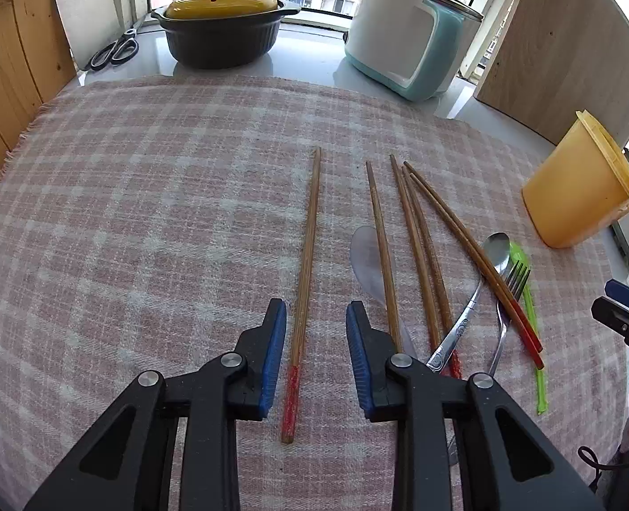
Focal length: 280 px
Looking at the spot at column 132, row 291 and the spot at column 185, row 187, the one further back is the spot at column 185, row 187.
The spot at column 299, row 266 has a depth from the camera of 0.179 m.
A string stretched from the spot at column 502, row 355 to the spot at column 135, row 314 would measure 0.271 m.
